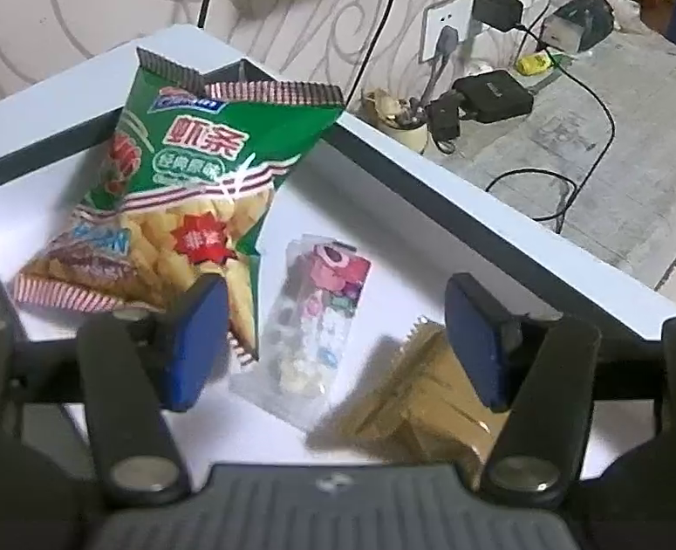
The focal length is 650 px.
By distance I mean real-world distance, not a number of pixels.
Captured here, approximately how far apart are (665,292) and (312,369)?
1.342 m

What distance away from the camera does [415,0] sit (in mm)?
798

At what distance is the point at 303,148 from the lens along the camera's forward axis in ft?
0.866

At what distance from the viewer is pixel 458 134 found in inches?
36.22

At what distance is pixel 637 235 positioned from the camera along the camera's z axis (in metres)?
0.812

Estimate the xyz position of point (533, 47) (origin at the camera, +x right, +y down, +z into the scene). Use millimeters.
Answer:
(368, -411, 1113)

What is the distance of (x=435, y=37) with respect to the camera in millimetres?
871

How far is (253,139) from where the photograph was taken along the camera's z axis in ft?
0.817

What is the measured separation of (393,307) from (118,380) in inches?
7.93

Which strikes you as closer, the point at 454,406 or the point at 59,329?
the point at 454,406

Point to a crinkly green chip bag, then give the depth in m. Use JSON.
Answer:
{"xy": [187, 195], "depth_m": 0.232}

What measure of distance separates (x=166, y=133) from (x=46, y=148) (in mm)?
80

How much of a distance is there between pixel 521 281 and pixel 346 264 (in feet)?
0.252

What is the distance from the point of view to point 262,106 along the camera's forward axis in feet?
0.871

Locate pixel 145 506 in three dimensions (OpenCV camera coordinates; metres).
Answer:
(-0.020, 0.025, 0.064)

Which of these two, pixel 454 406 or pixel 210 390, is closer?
pixel 454 406

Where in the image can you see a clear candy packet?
(318,326)

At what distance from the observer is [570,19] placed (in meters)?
1.084
